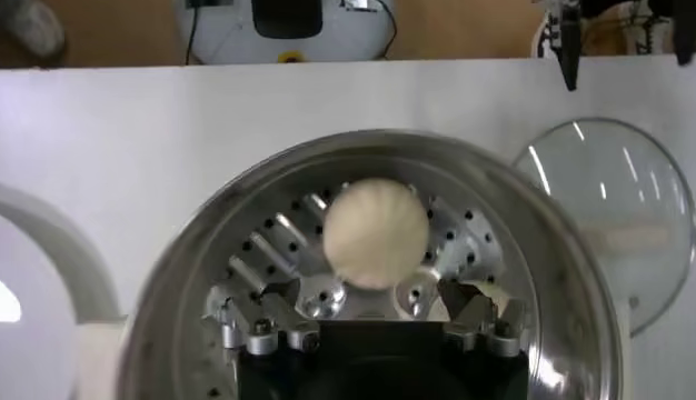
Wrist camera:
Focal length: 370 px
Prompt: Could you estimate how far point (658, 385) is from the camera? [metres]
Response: 0.470 metres

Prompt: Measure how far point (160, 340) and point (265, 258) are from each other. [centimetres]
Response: 8.2 centimetres

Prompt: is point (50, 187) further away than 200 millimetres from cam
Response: Yes

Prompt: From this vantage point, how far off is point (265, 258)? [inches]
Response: 10.5 inches

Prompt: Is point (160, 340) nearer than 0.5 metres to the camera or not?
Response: Yes

